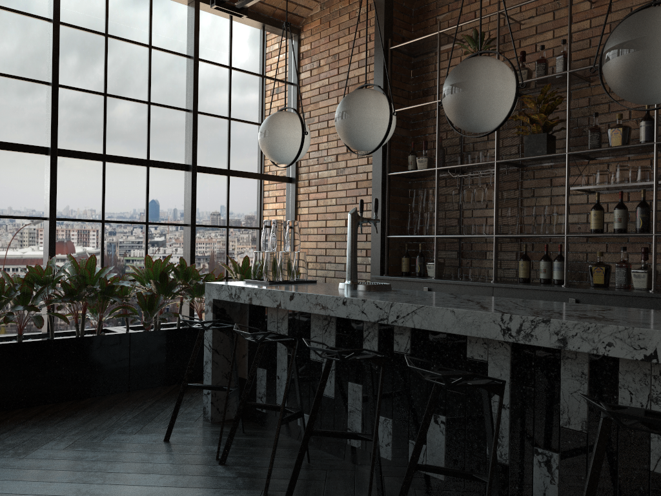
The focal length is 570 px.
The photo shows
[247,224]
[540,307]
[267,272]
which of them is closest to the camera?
[540,307]

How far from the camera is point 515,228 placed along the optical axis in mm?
4358

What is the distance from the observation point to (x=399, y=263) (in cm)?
542

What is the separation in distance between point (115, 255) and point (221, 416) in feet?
6.42

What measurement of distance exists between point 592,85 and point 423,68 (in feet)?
5.46

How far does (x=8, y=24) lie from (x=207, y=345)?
9.64 feet

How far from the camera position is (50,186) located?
450cm

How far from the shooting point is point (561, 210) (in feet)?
13.7

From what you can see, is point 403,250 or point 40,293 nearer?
point 40,293

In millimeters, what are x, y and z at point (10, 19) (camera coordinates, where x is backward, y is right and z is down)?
(-4372, -2448, -1743)

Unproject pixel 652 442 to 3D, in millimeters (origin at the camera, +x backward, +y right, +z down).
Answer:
(-1927, 1086, 655)

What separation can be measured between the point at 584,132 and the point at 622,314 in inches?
98.5

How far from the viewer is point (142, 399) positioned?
422 centimetres

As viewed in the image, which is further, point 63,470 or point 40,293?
point 40,293

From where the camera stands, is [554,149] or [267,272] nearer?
[267,272]

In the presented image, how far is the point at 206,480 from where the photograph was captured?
2.77 m

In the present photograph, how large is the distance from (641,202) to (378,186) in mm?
2206

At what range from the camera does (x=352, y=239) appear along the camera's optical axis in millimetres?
3227

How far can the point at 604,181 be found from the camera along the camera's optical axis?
385 centimetres

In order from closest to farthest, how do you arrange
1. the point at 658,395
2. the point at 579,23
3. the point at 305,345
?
the point at 658,395
the point at 305,345
the point at 579,23

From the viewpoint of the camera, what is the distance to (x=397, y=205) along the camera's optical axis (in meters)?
5.40

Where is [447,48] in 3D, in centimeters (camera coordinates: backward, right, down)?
(-521, 107, -181)

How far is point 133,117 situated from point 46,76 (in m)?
0.74
